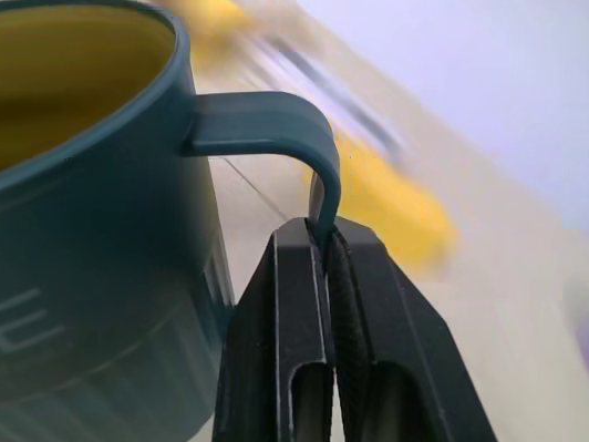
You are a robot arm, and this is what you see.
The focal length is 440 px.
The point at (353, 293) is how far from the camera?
0.068 meters
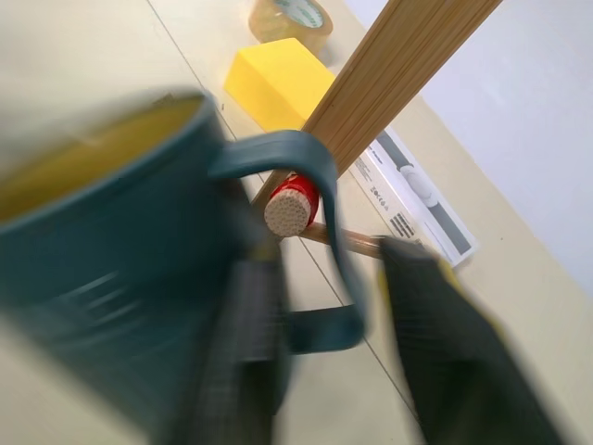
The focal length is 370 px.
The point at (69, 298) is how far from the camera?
0.071 meters
